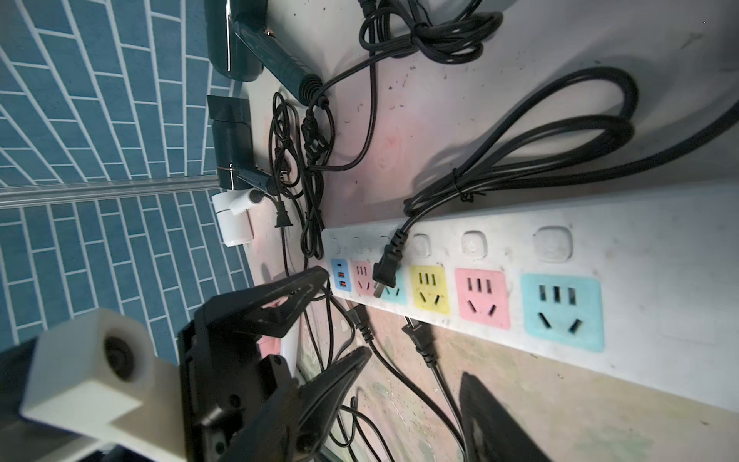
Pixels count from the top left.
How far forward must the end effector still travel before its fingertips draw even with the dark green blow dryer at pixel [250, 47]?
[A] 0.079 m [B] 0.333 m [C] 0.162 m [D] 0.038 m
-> [B]
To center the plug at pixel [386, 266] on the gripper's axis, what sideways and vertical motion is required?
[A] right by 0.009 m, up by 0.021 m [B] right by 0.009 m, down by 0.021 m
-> [B]
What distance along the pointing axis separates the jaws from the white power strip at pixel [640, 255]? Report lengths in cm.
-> 2.8 cm
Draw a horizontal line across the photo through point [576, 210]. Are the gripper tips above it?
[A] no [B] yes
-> [A]
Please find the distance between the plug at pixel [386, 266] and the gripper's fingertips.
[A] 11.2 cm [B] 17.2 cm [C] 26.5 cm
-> [A]
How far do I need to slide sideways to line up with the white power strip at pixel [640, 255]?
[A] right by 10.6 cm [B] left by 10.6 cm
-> [A]
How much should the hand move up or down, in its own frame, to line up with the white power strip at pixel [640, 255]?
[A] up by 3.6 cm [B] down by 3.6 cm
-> [A]
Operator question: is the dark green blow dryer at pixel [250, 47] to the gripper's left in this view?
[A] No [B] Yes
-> [B]
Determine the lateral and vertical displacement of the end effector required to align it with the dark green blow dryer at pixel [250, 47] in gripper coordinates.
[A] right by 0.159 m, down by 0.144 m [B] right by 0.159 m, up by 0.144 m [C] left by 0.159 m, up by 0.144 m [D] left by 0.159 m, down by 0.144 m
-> [C]
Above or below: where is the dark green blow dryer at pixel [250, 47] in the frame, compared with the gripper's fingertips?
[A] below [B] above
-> [B]
